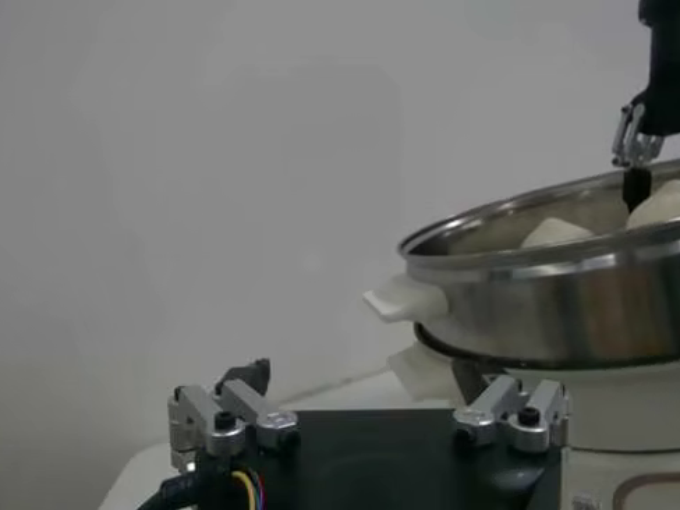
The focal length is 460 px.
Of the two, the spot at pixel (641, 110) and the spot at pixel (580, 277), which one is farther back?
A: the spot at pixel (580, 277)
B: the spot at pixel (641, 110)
B
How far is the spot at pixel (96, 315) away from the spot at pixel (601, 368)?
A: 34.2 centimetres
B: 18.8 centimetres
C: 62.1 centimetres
C
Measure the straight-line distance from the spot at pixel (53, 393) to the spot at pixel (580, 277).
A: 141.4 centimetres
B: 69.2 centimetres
B
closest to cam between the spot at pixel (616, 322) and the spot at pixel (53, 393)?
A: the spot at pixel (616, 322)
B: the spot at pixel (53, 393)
A
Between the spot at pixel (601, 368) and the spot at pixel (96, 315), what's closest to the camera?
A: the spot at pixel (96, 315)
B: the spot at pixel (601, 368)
B
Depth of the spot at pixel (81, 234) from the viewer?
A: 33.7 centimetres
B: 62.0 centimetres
B
